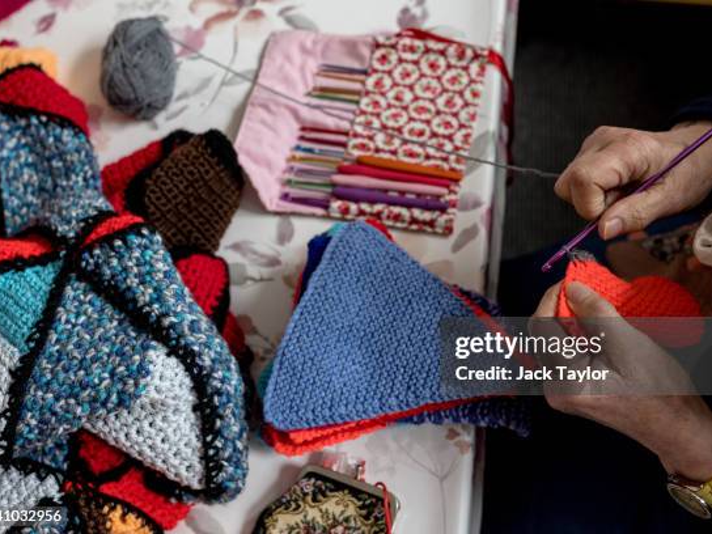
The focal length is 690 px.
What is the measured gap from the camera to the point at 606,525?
2.29 ft

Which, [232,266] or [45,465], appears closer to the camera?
[45,465]

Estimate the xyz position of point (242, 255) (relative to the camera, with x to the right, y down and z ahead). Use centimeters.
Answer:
(-13, -1, 83)

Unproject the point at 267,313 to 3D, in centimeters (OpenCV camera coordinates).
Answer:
(-10, 5, 79)

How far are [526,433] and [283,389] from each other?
0.80 ft

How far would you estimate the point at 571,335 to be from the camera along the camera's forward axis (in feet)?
2.03

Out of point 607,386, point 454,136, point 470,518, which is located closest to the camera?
point 607,386

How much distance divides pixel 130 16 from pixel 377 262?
0.58 m

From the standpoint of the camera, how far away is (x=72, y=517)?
0.62 metres

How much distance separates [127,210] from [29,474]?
30 cm

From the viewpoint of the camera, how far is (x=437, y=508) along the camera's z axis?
2.19ft

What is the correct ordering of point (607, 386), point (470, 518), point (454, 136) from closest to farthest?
point (607, 386) → point (470, 518) → point (454, 136)

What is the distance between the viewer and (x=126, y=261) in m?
0.64

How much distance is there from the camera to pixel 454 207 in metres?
0.81

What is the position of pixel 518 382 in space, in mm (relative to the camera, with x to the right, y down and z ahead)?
(155, 110, 656)

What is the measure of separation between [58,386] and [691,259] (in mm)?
641

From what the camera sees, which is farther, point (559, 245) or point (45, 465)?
point (559, 245)

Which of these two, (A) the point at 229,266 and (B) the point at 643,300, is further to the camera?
(A) the point at 229,266

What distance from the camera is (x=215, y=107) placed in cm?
93

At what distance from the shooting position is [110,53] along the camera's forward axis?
885mm

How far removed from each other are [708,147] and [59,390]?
0.63 metres

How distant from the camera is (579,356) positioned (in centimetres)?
62

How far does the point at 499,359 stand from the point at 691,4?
0.94 m
